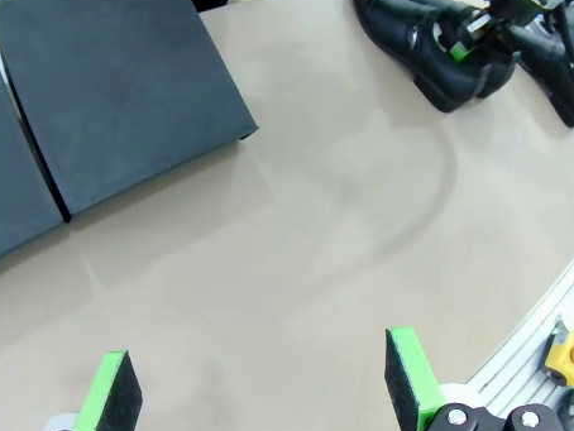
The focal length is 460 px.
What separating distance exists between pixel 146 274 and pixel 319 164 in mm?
246

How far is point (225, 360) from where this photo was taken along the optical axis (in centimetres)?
44.9

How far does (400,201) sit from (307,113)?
164 millimetres

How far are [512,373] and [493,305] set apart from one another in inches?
9.11

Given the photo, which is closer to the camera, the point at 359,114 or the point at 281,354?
the point at 281,354

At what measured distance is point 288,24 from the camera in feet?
2.067

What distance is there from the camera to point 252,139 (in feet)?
1.792

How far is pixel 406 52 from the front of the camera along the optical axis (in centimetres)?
62.7

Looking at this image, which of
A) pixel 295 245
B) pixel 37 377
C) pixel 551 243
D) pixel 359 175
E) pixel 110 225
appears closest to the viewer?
pixel 37 377

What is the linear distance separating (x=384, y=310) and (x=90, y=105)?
0.391 m

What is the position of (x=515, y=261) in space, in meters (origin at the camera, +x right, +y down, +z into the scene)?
(0.331, 0.064, 0.607)

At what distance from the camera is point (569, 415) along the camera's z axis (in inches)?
26.71

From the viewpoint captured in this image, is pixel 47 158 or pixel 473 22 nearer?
pixel 47 158

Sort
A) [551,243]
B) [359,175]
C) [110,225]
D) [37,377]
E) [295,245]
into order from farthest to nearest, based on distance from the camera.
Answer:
[551,243], [359,175], [295,245], [110,225], [37,377]

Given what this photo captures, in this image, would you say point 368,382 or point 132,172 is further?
point 368,382

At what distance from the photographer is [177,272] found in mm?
466

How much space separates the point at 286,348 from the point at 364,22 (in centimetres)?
49.4

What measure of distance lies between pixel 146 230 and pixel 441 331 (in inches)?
14.54

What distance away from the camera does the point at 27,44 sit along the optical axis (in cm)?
38.6

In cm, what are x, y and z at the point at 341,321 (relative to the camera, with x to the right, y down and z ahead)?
(6.2, 11.8, 50.1)

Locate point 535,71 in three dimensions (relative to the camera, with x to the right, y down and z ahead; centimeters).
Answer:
(47.7, -27.3, 75.9)

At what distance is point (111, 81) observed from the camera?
1.387 feet

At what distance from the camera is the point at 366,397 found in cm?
47.8
